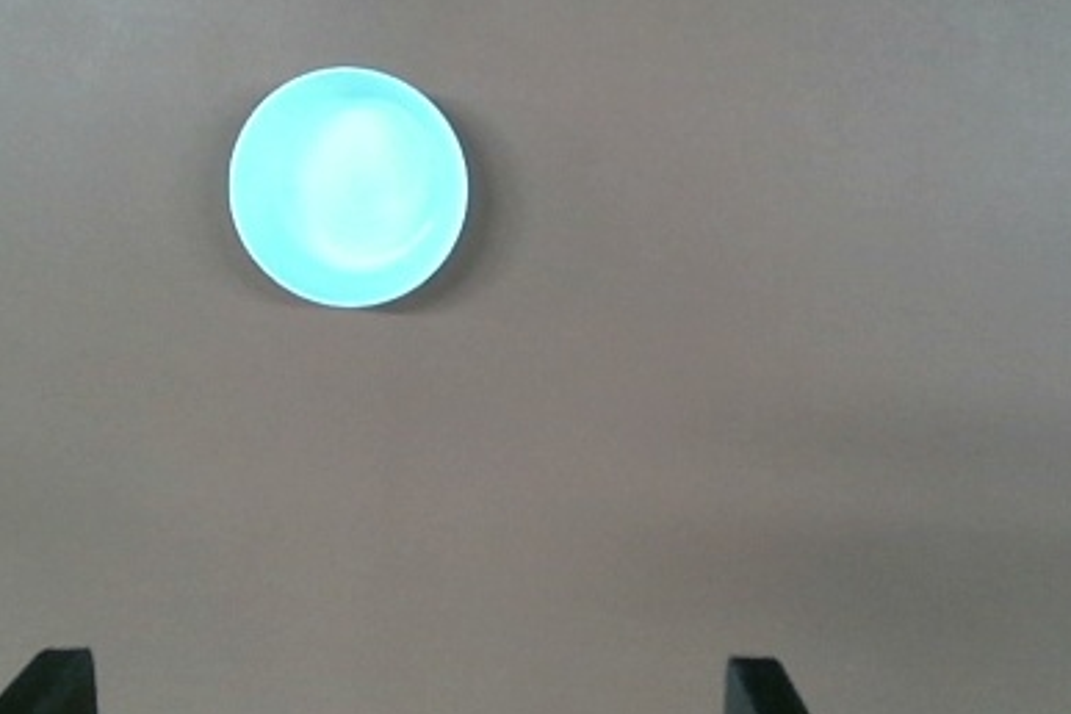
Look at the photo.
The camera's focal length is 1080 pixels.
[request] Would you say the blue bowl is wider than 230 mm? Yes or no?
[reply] No
